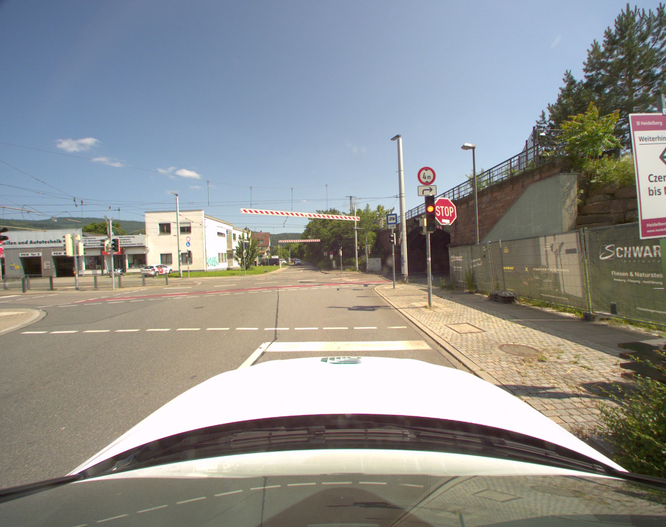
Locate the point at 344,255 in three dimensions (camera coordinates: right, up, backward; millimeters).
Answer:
(1089, 1106, -40060)

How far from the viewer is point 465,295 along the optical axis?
32.1 ft

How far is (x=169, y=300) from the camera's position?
10954 millimetres

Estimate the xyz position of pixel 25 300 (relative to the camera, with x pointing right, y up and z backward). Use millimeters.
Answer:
(-15273, -1853, -12204)

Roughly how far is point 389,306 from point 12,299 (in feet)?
62.7

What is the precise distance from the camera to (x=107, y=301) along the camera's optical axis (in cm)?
1114

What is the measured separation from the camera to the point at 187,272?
33142 millimetres

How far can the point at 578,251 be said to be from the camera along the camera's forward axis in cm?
558

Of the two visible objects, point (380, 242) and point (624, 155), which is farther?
point (380, 242)

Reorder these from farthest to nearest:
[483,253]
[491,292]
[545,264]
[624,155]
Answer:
[483,253], [491,292], [545,264], [624,155]

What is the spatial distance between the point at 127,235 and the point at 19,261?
52.2 ft

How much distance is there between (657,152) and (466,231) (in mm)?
16199

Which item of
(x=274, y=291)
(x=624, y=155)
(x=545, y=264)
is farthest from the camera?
(x=274, y=291)

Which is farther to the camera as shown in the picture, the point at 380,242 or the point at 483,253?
the point at 380,242

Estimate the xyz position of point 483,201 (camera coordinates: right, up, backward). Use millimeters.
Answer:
(9162, 3729, -15651)

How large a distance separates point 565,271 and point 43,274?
6672 centimetres

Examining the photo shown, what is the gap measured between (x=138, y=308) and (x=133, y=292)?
6.95m

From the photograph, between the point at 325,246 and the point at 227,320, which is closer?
the point at 227,320

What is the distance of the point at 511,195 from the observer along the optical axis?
1340cm

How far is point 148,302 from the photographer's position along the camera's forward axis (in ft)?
34.2

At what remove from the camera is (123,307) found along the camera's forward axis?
9.30 m

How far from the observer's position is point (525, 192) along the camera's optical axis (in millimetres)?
12266

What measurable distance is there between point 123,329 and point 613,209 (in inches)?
652
